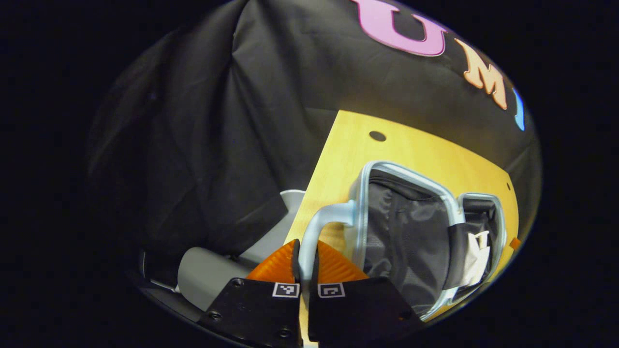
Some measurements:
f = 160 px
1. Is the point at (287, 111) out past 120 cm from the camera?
Nope
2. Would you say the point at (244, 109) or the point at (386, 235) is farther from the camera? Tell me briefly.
Probably the point at (244, 109).
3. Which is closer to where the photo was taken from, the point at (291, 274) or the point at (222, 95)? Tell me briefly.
The point at (291, 274), it seems.
